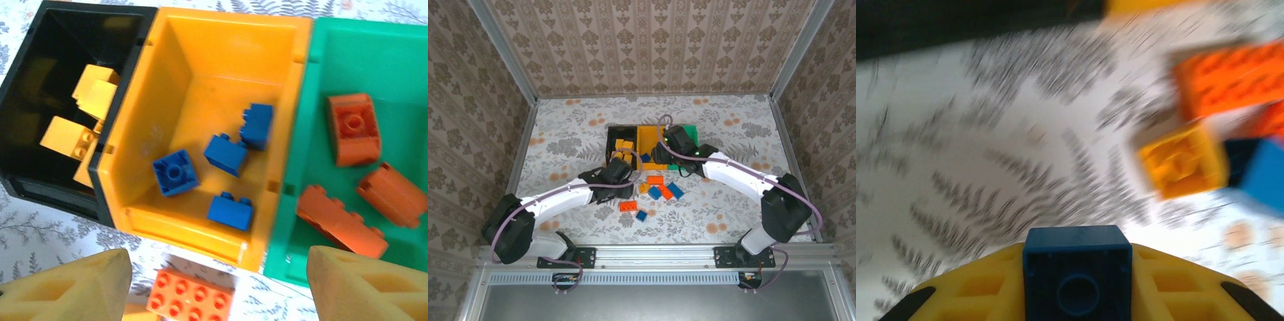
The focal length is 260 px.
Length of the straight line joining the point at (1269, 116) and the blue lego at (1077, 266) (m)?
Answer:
About 0.148m.
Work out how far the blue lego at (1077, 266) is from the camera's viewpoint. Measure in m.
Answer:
About 0.074m.
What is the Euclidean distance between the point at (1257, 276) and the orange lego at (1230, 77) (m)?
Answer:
About 0.123m.
